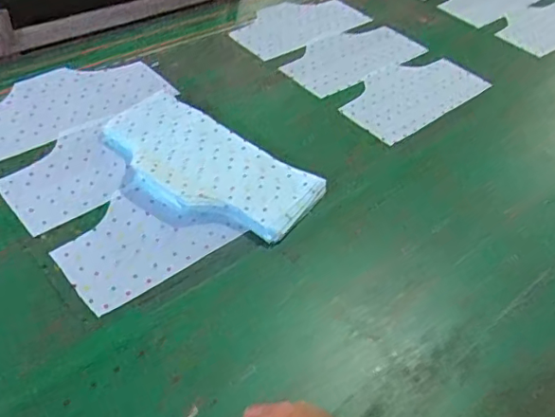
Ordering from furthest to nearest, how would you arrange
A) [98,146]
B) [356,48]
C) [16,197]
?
[356,48] → [98,146] → [16,197]

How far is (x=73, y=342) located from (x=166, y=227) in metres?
0.196

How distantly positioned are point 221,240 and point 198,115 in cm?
25.2

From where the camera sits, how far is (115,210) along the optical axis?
0.736 meters

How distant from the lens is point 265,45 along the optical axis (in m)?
1.105

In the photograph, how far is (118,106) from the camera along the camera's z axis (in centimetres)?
89.6

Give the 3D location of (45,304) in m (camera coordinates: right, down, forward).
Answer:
(-0.268, 0.111, 0.621)

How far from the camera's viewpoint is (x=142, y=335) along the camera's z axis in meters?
0.617

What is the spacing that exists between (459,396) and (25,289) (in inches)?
20.06

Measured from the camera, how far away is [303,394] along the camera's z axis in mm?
578

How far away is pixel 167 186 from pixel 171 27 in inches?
24.71

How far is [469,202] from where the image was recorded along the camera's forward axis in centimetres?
82.4

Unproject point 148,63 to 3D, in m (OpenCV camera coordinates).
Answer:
(-0.241, -0.270, 1.003)

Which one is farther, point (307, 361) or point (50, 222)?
point (50, 222)

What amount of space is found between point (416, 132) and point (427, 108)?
7.7cm

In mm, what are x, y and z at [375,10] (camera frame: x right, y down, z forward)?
(241, -486, 1321)

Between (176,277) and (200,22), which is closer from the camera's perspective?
(176,277)

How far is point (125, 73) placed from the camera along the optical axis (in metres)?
0.977

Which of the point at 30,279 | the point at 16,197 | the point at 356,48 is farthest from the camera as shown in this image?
the point at 356,48

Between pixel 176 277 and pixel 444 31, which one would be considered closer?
pixel 176 277

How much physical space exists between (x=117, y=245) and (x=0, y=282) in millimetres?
141

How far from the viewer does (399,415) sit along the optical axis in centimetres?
56.7

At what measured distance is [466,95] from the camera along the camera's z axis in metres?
1.046
